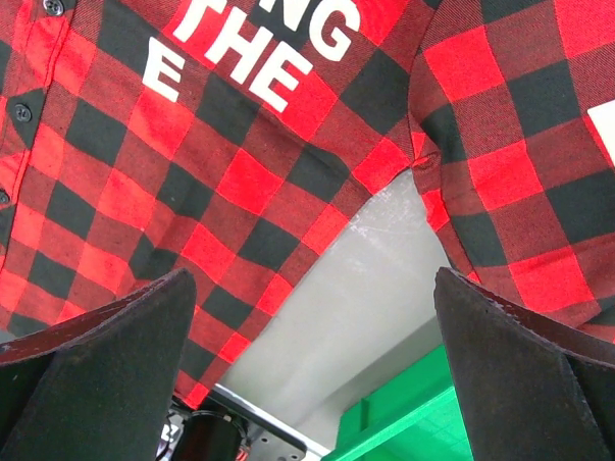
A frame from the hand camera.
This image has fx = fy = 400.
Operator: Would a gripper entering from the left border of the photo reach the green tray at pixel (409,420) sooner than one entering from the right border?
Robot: No
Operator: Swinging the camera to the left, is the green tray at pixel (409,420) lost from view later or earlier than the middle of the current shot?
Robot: Earlier
